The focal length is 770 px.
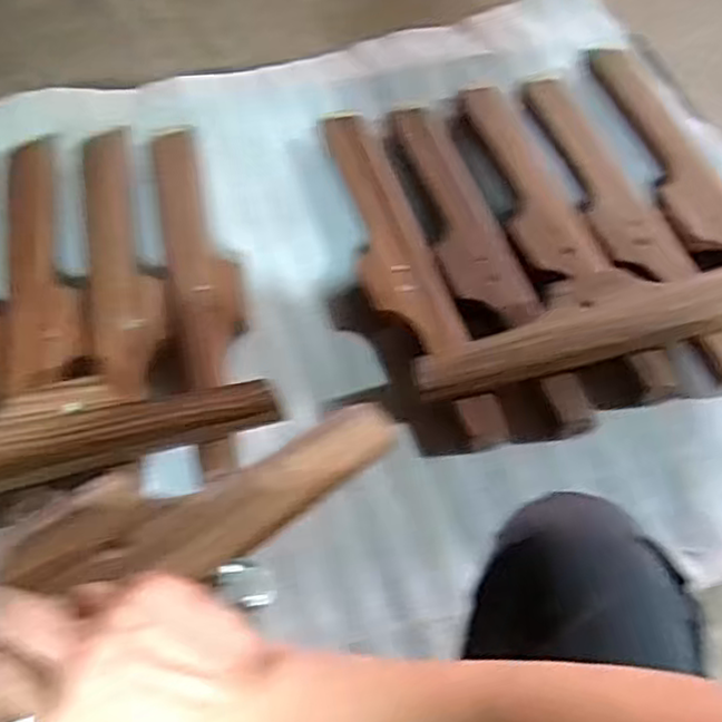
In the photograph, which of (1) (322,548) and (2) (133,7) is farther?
(2) (133,7)

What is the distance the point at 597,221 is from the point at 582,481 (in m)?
0.377

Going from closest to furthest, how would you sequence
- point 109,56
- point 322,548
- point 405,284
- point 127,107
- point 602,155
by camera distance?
1. point 322,548
2. point 405,284
3. point 602,155
4. point 127,107
5. point 109,56

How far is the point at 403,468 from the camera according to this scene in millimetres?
825

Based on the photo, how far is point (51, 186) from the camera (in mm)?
1062

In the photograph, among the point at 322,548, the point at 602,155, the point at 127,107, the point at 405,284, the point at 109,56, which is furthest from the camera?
the point at 109,56

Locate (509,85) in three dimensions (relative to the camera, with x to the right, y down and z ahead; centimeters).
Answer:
(22.5, -41.7, 116.9)

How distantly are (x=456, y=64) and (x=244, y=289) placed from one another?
56.2 centimetres

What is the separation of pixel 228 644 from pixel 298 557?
0.409m

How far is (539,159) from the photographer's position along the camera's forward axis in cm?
106.9

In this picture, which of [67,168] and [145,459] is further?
[67,168]

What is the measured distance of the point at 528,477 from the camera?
80.8 centimetres

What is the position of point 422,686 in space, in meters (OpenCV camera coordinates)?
(0.026, 0.140, 0.331)

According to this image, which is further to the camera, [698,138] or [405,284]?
[698,138]

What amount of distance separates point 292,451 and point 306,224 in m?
0.545

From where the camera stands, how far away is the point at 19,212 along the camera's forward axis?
1027mm

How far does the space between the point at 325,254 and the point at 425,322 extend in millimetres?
181

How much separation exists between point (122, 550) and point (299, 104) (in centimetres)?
88.7

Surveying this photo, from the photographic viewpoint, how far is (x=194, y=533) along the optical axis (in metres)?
0.475

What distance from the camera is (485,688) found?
1.068 feet

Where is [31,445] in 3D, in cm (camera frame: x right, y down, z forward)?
(-32.6, 8.3, 76.6)

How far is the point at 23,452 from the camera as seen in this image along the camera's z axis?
0.760 metres

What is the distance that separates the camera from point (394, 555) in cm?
75.1
